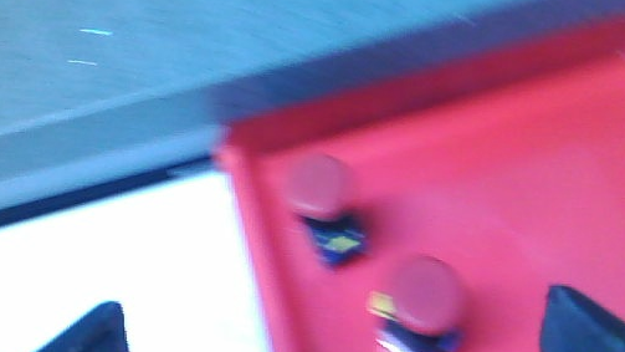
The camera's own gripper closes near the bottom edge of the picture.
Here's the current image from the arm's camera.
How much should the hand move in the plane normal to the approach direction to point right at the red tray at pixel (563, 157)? Aligning the claw with the red tray at pixel (563, 157) in the end effector's frame takes 15.2 cm to the right and 6.3 cm down.
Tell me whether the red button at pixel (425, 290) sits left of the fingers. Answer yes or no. No
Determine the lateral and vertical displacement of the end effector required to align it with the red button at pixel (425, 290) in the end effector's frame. Move 4.2 cm to the right and 8.3 cm down.
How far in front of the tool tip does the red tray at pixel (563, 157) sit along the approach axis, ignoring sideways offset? Still 29.3 cm.
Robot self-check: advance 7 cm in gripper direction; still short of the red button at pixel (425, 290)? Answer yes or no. Yes
